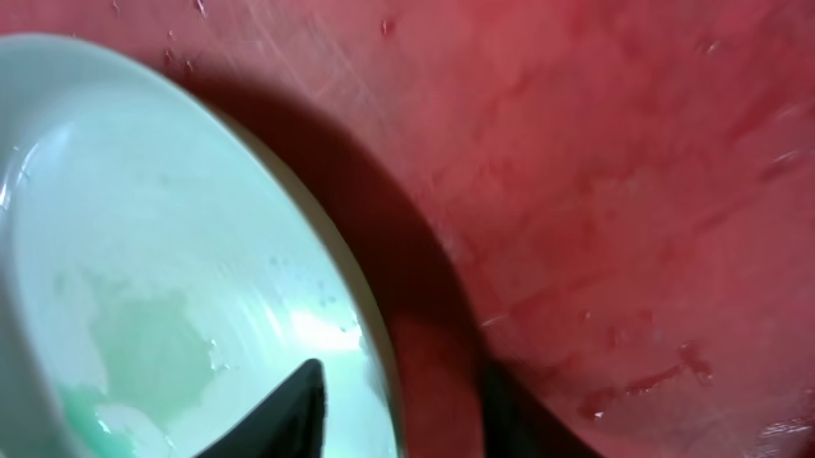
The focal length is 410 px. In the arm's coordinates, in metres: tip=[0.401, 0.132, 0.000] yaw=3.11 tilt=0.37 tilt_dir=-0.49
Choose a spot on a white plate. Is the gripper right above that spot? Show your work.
White plate: at (182, 280)
Spot straight below the gripper: (413, 361)
Gap right in the image ≈ -0.064 m
Gap up in the image ≈ 0.016 m
Image right, in the arm's axes = (cos(yaw), sin(yaw)) = (cos(3.11), sin(3.11)) = (-1.000, 0.032)
Image up, in the arm's axes = (-sin(yaw), cos(yaw)) = (-0.032, -1.000)
Move = gap right × image right + gap up × image up = -0.064 × (-1.000, 0.032) + 0.016 × (-0.032, -1.000) = (0.063, -0.018) m
Target = tip + move = (0.401, 0.132) + (0.063, -0.018) = (0.464, 0.114) m
Length of the move = √(0.063² + (-0.018)²) = 0.066 m
Lined up (within 0.02 m)? 0.066 ≥ 0.02, so no
